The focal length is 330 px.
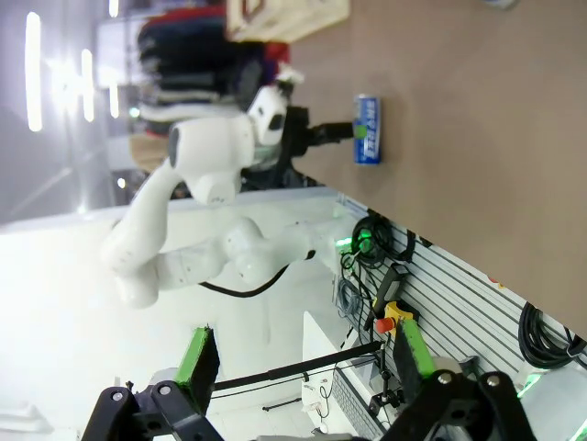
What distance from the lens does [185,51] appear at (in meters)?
1.458

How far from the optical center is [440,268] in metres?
0.658

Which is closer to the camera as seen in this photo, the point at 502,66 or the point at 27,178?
the point at 502,66

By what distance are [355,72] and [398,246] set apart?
0.414 metres

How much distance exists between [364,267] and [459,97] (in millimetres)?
512

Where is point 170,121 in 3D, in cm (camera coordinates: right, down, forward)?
(-65.6, -54.2, 156.6)

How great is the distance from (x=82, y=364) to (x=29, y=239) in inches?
30.56

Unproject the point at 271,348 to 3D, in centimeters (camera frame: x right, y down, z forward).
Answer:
(-15.6, 68.7, 181.4)

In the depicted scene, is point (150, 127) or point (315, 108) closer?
point (315, 108)

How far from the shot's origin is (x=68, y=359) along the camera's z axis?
1.506 m

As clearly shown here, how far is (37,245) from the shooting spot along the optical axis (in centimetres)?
131.2

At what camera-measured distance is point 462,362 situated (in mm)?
584

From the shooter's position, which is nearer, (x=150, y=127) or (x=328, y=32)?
(x=328, y=32)

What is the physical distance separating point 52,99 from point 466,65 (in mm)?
1870

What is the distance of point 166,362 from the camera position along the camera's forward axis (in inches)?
65.83

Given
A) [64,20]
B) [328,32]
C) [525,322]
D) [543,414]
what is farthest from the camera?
[64,20]

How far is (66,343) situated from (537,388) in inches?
80.28

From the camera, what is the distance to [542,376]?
0.406 meters

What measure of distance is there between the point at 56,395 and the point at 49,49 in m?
2.067

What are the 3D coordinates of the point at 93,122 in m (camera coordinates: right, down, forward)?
(-1.067, -0.546, 1.451)

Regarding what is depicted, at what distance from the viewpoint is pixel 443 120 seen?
1.479 ft

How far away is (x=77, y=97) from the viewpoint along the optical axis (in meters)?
1.384

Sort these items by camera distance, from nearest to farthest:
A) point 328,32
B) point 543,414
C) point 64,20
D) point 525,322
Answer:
point 543,414 < point 525,322 < point 328,32 < point 64,20
